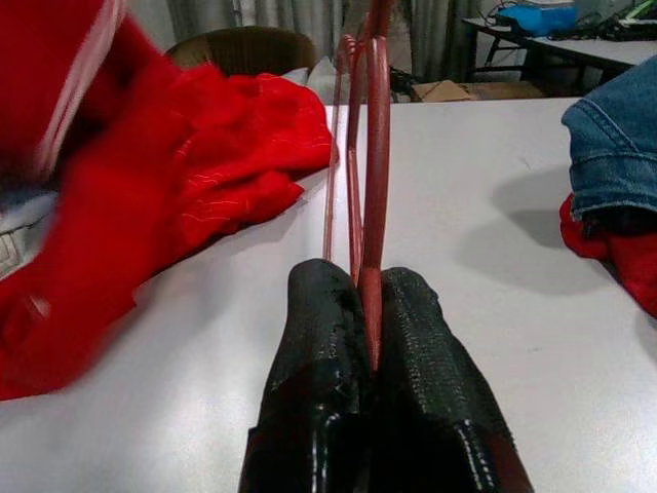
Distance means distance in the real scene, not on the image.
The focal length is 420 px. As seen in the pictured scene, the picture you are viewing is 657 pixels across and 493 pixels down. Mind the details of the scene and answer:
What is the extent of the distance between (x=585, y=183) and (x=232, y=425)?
0.252 metres

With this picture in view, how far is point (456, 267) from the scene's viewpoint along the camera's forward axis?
0.941 feet

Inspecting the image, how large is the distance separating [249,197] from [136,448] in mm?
193

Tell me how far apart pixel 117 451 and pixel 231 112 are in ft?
1.147

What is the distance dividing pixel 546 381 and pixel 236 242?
0.738 feet

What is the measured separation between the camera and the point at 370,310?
7.7 centimetres

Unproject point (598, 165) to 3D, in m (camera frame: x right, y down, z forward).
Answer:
(0.168, -0.048, 0.263)

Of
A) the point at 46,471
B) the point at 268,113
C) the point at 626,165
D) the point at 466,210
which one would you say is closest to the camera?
the point at 46,471

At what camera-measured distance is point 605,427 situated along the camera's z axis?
181mm

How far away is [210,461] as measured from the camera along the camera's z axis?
0.175 m

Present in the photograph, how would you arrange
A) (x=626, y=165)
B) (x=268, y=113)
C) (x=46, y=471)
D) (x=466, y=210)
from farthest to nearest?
(x=268, y=113) > (x=466, y=210) > (x=626, y=165) > (x=46, y=471)

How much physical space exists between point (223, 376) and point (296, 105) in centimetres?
41.8

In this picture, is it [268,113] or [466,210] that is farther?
[268,113]

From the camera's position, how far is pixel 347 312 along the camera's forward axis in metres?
0.074

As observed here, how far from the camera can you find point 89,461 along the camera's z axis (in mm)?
177

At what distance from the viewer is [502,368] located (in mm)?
210

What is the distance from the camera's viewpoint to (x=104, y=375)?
215 millimetres

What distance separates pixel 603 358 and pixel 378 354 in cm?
19.8

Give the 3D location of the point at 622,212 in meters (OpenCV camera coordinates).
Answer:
(0.183, -0.019, 0.262)

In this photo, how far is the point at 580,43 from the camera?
3.792 ft

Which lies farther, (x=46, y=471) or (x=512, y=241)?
(x=512, y=241)

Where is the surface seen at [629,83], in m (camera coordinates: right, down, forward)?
(0.194, -0.103, 0.272)
